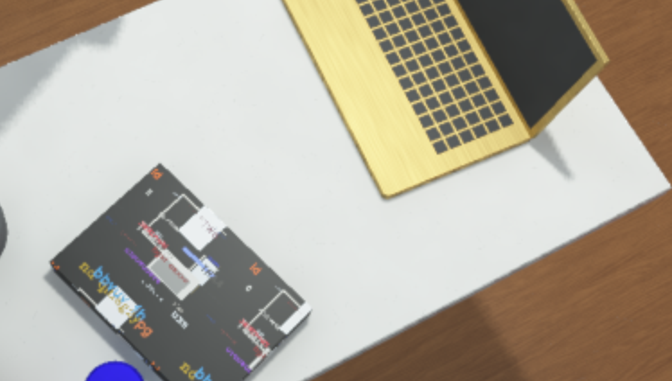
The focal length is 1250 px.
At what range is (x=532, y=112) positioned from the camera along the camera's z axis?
5.135ft

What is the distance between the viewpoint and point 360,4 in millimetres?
1620

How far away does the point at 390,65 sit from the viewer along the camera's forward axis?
5.232 feet

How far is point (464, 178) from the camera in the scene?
1567mm

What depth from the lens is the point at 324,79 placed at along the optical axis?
1576mm

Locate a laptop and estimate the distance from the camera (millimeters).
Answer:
(448, 38), 1619 millimeters

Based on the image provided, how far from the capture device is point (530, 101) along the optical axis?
156.2 cm

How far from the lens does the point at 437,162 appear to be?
155.6 cm

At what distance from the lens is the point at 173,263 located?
1445 millimetres

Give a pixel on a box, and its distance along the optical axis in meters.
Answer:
[180,290], 1.435 meters
